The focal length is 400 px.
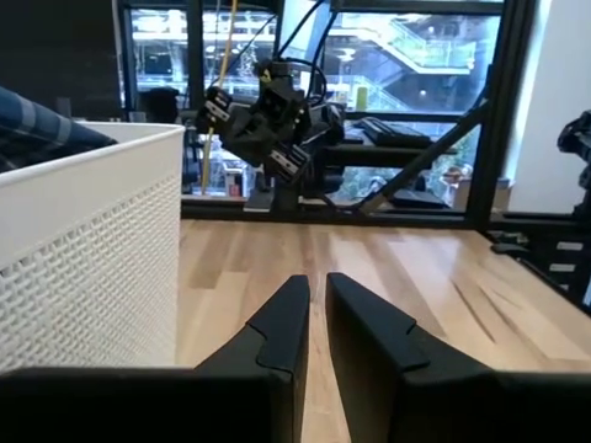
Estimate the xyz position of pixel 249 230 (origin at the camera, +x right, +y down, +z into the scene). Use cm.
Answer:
(-8.7, 1.7, 73.6)

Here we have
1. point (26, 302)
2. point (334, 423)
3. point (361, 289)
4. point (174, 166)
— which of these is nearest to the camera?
point (361, 289)

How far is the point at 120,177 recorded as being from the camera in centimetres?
16.7

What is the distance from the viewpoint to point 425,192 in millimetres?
911

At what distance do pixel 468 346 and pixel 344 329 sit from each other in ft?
1.321

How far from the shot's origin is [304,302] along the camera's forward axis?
0.085 meters

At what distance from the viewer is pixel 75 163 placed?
0.438 ft

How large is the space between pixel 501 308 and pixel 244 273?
33.7 centimetres

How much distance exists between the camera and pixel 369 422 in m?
0.068

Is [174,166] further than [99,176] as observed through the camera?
Yes

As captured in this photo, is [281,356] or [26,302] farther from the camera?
[26,302]

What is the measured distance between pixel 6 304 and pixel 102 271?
53 mm

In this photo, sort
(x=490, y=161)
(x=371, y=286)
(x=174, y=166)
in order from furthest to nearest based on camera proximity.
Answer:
(x=490, y=161) → (x=371, y=286) → (x=174, y=166)

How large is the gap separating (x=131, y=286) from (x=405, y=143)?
1.111 m

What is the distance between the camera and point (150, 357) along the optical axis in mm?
233

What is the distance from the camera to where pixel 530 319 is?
0.489 metres

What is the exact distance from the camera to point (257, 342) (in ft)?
0.216

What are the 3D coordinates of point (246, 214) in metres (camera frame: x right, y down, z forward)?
(-0.097, -0.013, 0.786)

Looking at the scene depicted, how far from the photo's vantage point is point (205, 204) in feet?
2.651

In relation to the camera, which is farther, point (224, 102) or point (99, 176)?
point (224, 102)

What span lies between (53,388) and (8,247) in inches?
3.62

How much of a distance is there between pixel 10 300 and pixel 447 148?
74.4 centimetres

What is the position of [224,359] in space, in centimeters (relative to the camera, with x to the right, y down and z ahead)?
(-1.1, 2.1, 6.1)
